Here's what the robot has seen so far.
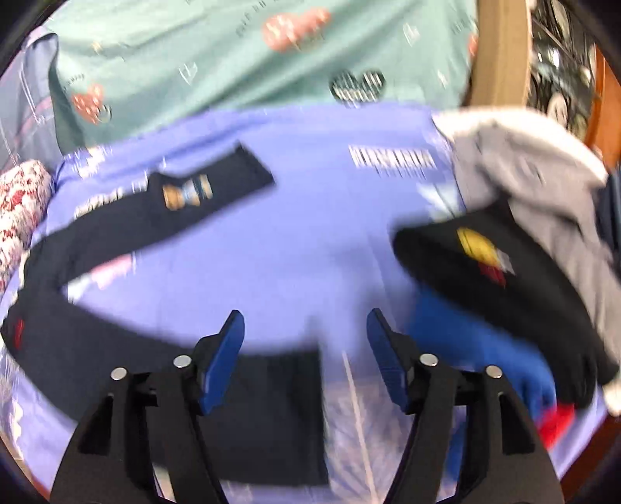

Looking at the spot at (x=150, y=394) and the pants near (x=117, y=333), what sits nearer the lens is the spot at (x=150, y=394).
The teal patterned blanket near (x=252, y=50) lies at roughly 38.7 cm from the camera.
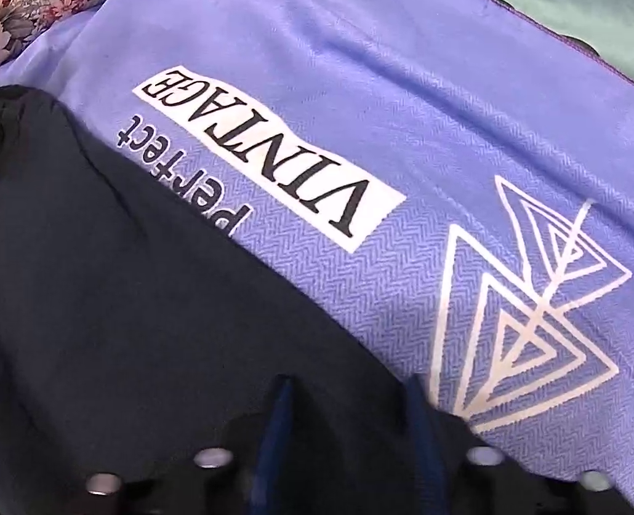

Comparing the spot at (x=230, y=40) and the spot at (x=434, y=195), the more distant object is the spot at (x=230, y=40).
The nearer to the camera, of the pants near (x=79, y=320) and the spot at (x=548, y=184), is the pants near (x=79, y=320).
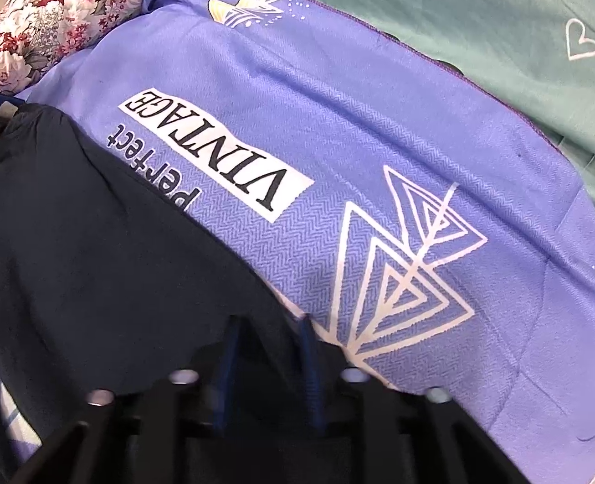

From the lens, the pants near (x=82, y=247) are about 12.1 cm away.
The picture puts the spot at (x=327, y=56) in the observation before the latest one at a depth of 20.5 cm.
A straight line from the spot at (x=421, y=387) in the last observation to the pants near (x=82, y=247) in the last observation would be 19.3 cm long.
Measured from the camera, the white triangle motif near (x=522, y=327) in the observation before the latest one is 12.4 cm away.
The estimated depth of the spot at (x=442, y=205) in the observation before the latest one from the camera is 14.8 cm.
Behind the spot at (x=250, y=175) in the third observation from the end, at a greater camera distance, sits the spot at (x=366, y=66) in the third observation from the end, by 11.3 cm.
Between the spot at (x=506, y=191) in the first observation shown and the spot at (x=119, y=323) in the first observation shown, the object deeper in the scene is the spot at (x=506, y=191) in the first observation shown.
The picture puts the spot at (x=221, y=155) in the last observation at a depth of 15.2 cm.
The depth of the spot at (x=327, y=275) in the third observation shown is 13.3 cm.
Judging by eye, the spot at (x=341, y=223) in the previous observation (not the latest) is 14.2 cm from the camera.
